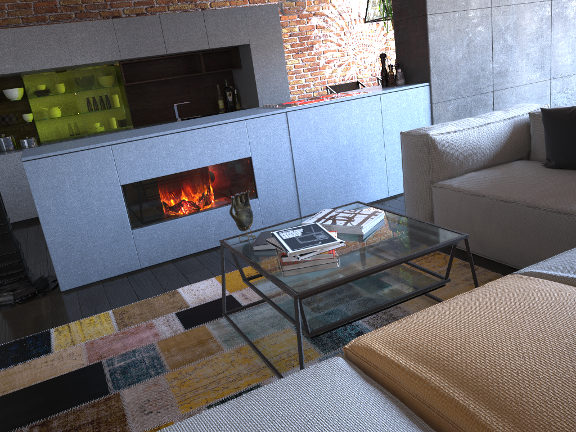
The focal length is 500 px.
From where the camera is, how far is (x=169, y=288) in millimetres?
2886

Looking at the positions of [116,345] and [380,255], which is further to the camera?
[116,345]

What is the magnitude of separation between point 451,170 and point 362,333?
1.26m

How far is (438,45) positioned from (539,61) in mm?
1179

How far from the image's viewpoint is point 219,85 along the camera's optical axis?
6.25 metres

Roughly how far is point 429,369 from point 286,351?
0.95 metres

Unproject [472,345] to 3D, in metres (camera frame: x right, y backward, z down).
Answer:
(0.45, -1.22, 0.31)

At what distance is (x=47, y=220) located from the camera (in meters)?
2.92

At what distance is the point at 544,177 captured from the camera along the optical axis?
8.33ft

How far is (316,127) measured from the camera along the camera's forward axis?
3581 millimetres

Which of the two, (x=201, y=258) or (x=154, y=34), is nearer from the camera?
(x=201, y=258)

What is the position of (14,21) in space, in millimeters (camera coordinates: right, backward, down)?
(-2827, -5164, -2051)

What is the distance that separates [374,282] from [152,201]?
1670 mm

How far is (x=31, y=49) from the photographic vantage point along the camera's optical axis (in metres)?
4.67

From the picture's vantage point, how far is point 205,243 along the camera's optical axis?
11.1 ft

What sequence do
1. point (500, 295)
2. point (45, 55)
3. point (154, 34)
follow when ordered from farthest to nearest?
point (154, 34)
point (45, 55)
point (500, 295)

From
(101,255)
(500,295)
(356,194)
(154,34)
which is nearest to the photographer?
(500,295)

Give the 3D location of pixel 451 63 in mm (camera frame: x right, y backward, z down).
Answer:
(1312, -3991, -1248)

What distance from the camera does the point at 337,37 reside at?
6.84m

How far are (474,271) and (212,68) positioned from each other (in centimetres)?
496

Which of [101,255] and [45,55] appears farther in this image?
[45,55]

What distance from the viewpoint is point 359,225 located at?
2109mm

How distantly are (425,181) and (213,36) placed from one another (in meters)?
3.44
